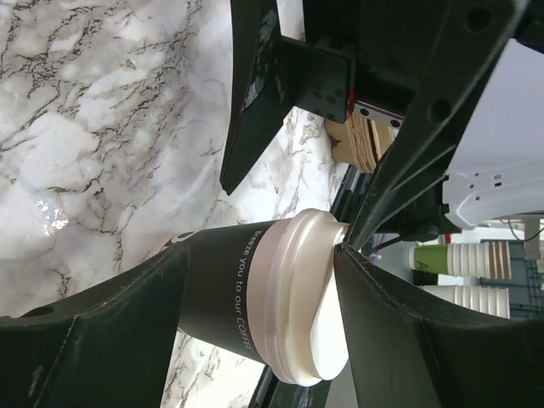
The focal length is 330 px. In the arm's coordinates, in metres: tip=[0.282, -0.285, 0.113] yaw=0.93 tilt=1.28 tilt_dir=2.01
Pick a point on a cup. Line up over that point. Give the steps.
Cup: at (259, 301)
Going straight down, the gripper lands at: (260, 250)
Error right in the image ≈ 0.000 m
Error up in the image ≈ -0.022 m
Image right, in the arm's axes = (cos(yaw), sin(yaw)) = (cos(0.93), sin(0.93)) = (0.598, 0.802)
Image up, in the arm's axes = (-sin(yaw), cos(yaw)) = (-0.802, 0.598)
Move = error right × image right + error up × image up = 0.000 × (0.598, 0.802) + (-0.022) × (-0.802, 0.598) = (0.018, -0.013) m
Target = tip + move = (0.282, -0.285) + (0.018, -0.013) = (0.300, -0.298) m
Length of the move = √(0.018² + (-0.013)²) = 0.022 m
Already lined up (within 0.02 m)? 0.022 ≥ 0.02, so no
